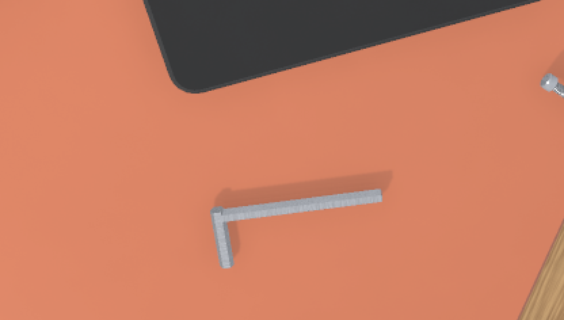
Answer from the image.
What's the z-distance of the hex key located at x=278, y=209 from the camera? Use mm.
409 mm
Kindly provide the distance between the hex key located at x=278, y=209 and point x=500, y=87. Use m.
0.098 m
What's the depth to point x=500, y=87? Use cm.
39.5 cm
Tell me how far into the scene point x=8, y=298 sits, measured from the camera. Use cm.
43.0 cm
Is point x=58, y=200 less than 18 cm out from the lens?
No
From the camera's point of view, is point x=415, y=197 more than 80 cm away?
No
